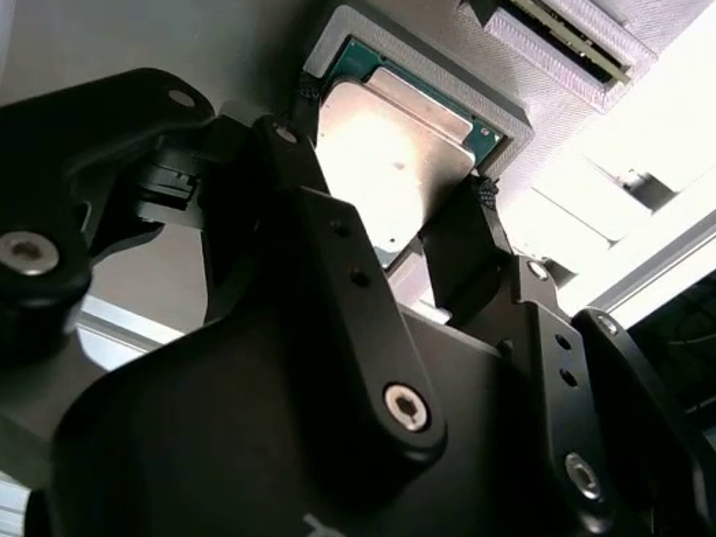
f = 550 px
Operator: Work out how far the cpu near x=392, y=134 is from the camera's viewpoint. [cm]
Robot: Approximately 14.4 cm
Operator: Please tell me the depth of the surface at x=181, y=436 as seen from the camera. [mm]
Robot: Approximately 60 mm
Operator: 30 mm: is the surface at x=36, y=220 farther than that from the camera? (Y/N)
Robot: Y
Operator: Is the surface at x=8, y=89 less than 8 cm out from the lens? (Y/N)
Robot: N
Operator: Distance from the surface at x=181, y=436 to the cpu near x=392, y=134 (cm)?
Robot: Approximately 10.4 cm
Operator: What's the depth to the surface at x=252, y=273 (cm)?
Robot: Approximately 9.9 cm
